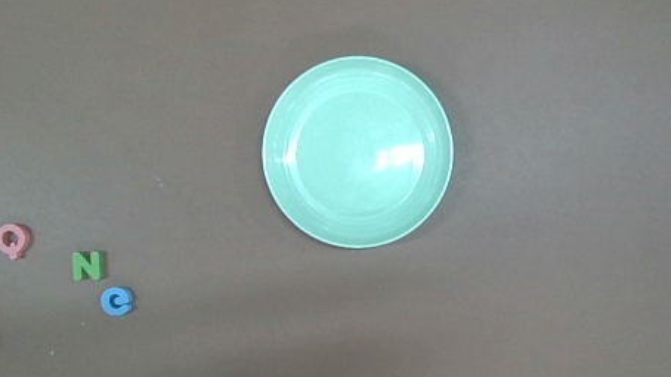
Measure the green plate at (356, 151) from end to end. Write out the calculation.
True size ≈ 20.0 cm
Endpoints: (357, 56), (357, 249)
Size in pixels = 249 − 56 = 193 px
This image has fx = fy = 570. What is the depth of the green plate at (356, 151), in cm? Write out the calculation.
Depth = focal length × true size / size in pixels = 570 × 20.0 / 193 = 59.1 cm
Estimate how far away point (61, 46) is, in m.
0.616
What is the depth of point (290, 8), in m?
0.610
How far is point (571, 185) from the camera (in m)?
0.610
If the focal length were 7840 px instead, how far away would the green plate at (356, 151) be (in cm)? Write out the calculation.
Depth = focal length × true size / size in pixels = 7840 × 20.0 / 193 = 812.4 cm
